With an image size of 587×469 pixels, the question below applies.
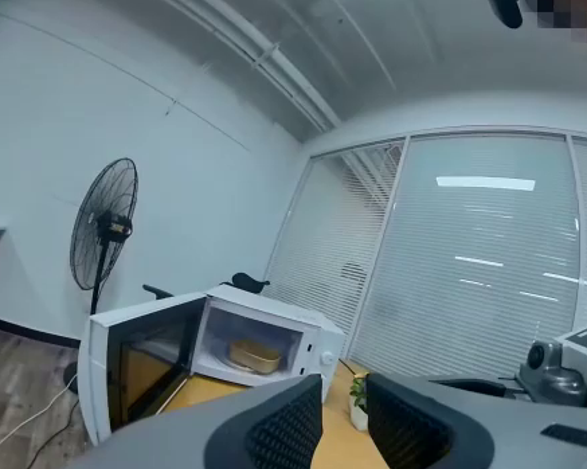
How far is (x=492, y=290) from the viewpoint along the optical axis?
613mm

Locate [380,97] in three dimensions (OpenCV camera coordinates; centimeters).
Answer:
(79.5, -143.7, 181.3)

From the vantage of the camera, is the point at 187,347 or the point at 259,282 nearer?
the point at 187,347

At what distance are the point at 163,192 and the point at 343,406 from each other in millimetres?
1881

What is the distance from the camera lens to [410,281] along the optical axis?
934 millimetres

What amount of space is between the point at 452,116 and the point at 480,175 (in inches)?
24.03

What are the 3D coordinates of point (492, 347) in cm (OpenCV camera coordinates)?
(83.8, 45.8, 51.0)

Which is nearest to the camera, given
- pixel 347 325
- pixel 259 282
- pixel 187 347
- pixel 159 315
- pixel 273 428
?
pixel 273 428

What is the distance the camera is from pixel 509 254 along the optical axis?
0.61 m

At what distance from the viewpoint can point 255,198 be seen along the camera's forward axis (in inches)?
82.78

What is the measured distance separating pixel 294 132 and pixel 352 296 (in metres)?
2.03

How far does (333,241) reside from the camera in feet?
4.91

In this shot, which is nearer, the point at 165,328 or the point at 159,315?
the point at 159,315

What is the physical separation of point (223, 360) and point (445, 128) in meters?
1.79

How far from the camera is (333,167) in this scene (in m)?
1.89

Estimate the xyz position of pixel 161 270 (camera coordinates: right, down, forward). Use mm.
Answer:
(-1101, 256, 1605)

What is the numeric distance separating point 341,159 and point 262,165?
80.9cm

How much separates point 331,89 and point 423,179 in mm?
1895

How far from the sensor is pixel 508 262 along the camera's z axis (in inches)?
23.68

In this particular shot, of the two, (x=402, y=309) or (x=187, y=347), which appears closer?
(x=187, y=347)

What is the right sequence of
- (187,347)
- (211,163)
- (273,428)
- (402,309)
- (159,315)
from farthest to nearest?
(211,163) > (402,309) > (187,347) > (159,315) > (273,428)

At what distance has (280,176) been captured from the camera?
2272 mm

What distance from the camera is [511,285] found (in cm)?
55.6
